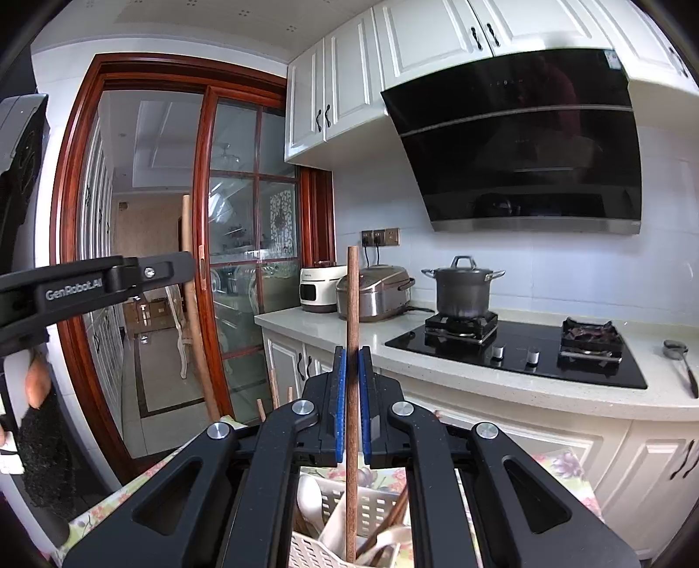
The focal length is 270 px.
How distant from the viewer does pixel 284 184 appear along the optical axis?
1.58 meters

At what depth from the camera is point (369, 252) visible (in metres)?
1.52

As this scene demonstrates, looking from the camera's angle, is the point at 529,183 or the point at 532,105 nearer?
the point at 532,105

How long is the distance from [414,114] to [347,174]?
30.60 inches

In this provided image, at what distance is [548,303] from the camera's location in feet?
2.89

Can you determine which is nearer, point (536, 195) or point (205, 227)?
point (536, 195)

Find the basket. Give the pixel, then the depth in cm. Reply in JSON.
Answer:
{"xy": [363, 501], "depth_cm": 22.9}

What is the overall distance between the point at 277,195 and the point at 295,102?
59.1cm

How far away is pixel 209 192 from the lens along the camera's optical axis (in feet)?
4.04

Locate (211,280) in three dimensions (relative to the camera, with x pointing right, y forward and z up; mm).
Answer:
(-739, 1289, 45)

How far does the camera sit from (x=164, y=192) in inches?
159.05

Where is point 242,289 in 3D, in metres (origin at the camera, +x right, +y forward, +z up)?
(-0.613, 1.437, -0.006)

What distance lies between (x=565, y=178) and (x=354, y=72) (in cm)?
98.6

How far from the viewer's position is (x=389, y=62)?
32.03 inches

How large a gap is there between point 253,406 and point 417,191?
5.135ft

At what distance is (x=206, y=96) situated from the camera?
41.96 inches

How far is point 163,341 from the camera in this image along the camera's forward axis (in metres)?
3.34

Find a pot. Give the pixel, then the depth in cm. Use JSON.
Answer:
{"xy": [464, 288], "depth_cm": 79.8}

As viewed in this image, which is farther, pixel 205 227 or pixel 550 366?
pixel 205 227
